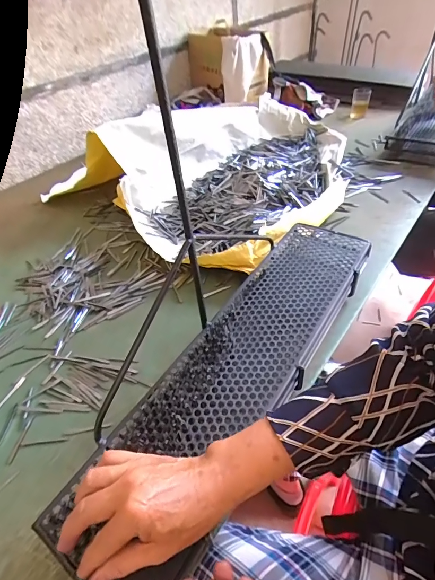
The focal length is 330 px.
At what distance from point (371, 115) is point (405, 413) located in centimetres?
136.0

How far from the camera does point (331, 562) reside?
0.39 m

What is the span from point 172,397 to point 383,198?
29.33 inches

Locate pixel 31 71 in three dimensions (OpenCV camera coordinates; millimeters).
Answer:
(-571, -671, 1025)

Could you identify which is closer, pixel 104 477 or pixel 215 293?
pixel 104 477

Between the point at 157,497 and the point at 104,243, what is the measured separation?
64.4 centimetres

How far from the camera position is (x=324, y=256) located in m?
0.59

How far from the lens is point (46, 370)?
0.55m

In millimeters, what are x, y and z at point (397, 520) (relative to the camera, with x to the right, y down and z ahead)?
(184, 235, 341)

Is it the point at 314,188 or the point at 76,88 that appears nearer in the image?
the point at 314,188

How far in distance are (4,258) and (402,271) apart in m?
1.17

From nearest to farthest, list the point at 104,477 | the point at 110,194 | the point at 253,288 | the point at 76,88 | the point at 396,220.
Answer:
the point at 104,477 < the point at 253,288 < the point at 396,220 < the point at 110,194 < the point at 76,88

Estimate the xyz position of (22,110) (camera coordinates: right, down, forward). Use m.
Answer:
(-0.605, -0.558, 1.036)

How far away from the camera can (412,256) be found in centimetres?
98.1

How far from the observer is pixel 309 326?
481 mm

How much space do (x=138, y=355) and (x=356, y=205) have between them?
627mm

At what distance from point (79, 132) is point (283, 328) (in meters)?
1.12

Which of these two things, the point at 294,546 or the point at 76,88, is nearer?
the point at 294,546

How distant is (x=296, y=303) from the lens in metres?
0.52

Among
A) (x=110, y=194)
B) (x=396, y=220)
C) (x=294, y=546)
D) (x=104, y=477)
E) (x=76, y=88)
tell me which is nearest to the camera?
(x=104, y=477)

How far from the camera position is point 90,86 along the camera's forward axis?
1.19m

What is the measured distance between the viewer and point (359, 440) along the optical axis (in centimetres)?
29.1

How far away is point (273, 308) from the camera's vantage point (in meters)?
0.51
